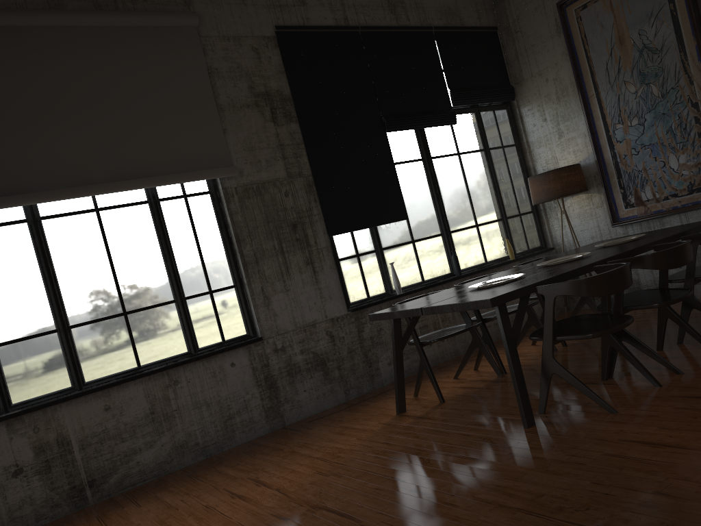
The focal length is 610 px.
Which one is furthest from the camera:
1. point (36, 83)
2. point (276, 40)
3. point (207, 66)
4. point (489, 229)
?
point (489, 229)

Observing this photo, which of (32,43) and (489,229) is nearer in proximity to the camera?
(32,43)

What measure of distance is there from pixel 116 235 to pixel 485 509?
14.2 feet

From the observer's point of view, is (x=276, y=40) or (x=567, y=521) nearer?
(x=567, y=521)

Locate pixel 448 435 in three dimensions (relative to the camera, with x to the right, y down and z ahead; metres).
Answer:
(0.77, 1.21, 4.79)

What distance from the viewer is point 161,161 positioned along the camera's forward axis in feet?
20.0

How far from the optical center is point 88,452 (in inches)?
216

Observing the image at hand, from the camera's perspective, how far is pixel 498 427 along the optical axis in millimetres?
4684

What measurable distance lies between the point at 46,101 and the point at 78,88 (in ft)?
1.05

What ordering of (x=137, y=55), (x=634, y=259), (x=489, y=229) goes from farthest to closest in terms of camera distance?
(x=489, y=229) → (x=137, y=55) → (x=634, y=259)

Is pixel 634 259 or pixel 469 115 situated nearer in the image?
pixel 634 259

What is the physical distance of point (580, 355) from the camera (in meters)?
6.25

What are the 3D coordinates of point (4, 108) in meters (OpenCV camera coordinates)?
(-3.09, -1.55, 5.41)

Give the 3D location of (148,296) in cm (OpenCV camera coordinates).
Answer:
(-200, 14, 602)

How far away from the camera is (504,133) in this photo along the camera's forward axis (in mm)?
9047

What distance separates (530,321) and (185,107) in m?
4.43

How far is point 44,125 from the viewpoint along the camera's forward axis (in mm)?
5568

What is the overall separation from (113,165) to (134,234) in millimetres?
688

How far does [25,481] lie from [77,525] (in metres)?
0.65

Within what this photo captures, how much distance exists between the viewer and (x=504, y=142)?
9.03m

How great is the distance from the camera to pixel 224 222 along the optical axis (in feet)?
21.3

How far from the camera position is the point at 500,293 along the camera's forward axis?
4.62 m

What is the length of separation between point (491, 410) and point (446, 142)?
175 inches
